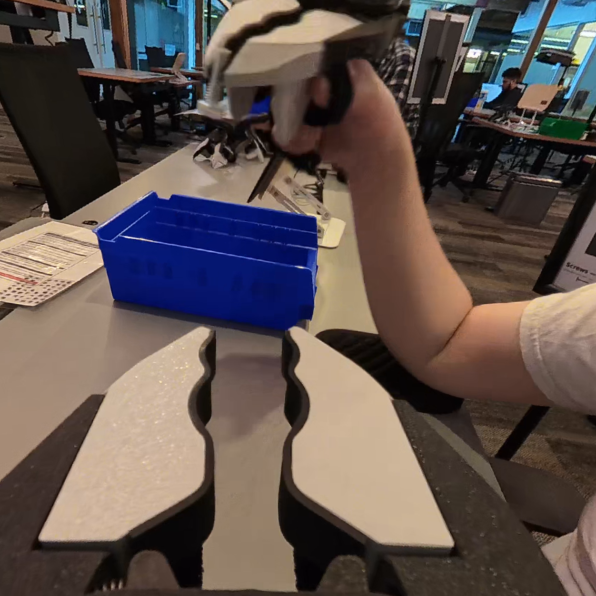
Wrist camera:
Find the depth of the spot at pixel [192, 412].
0.08 m
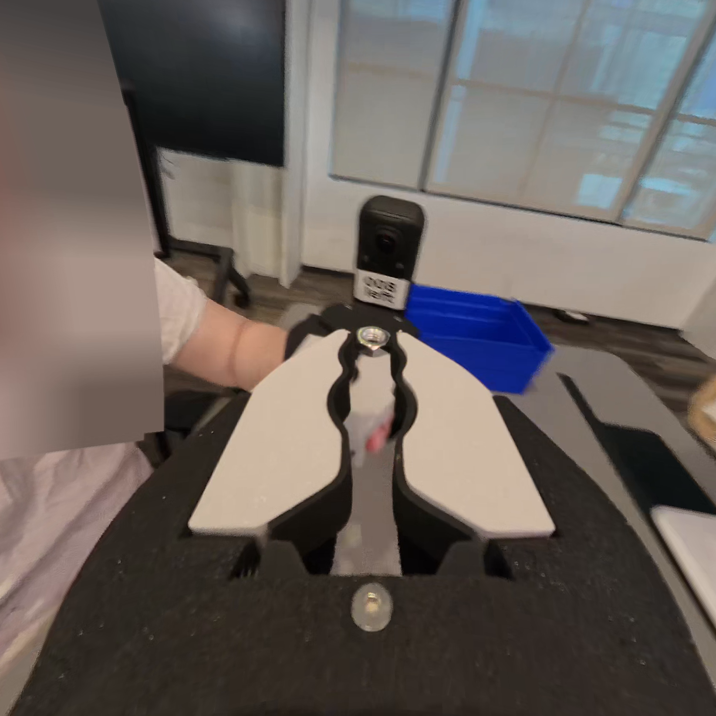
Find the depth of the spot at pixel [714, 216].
2.51 m
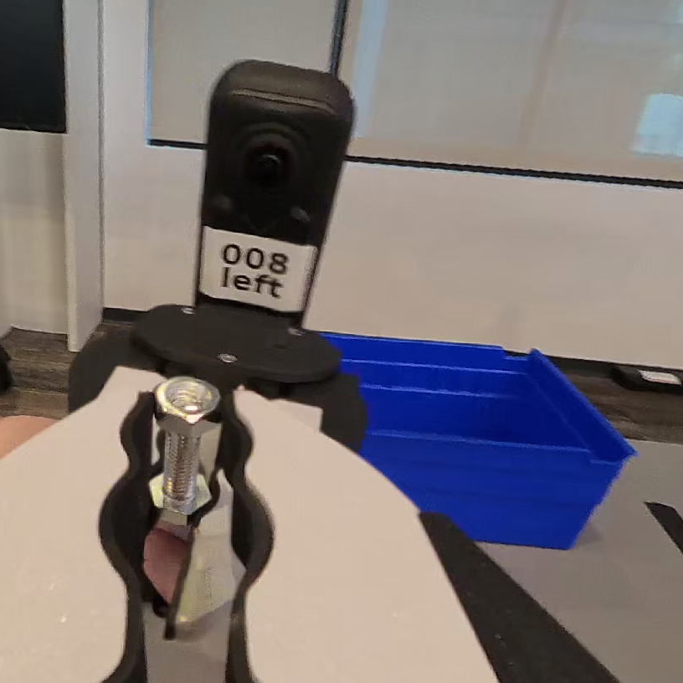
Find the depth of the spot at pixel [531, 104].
2.96 m
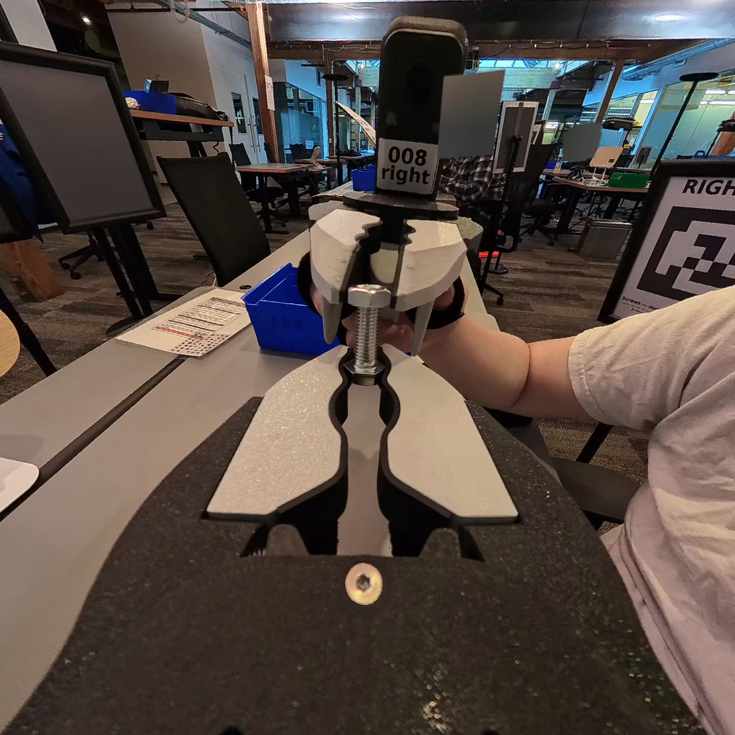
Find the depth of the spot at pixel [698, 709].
0.22 m
